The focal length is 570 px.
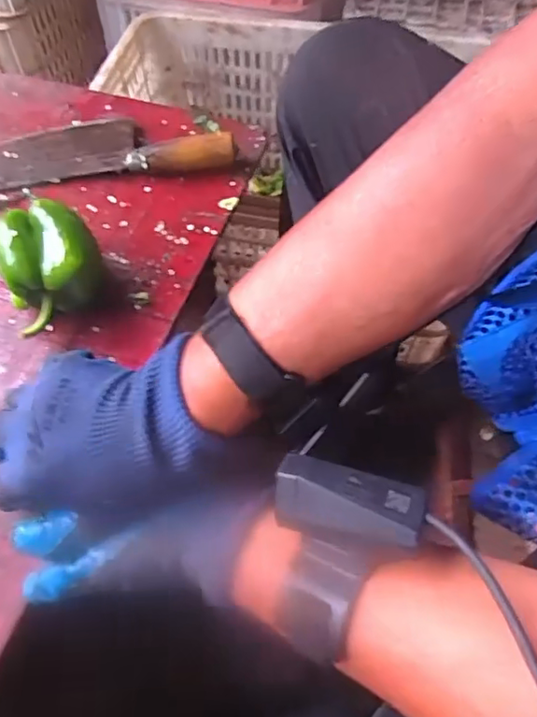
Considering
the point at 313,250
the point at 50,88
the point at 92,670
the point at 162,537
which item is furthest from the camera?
the point at 92,670

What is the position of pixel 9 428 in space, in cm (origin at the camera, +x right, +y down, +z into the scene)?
(-15.3, 3.9, 32.3)

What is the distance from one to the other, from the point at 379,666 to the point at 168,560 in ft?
0.387

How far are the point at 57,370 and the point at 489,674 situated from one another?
0.259m

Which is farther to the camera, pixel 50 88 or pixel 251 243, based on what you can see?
pixel 251 243

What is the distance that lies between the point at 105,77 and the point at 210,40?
17.4 cm

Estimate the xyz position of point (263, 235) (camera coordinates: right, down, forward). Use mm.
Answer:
(-11, -148, 668)

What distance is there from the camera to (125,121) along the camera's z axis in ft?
1.800

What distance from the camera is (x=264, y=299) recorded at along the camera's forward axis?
0.937ft

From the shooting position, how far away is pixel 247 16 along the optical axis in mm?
774

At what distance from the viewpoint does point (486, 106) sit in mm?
231

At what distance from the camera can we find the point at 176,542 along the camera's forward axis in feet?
1.058

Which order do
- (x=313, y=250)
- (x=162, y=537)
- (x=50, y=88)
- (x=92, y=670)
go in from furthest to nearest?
(x=92, y=670), (x=50, y=88), (x=162, y=537), (x=313, y=250)

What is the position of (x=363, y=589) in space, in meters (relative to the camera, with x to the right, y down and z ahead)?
(0.042, 0.107, 0.286)

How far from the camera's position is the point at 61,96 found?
22.63 inches

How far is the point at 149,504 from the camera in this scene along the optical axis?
320 millimetres

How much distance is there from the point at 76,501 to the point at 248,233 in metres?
0.433

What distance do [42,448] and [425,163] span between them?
0.235 meters

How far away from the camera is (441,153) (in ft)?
0.788

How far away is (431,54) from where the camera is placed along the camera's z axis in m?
0.421

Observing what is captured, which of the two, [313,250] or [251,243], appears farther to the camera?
[251,243]

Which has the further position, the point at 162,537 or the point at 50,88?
the point at 50,88
